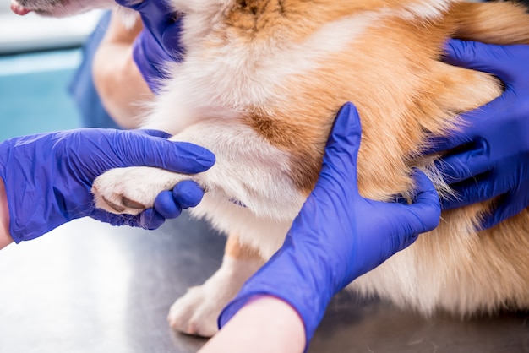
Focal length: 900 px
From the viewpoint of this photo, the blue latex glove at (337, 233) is 609 millimetres away.
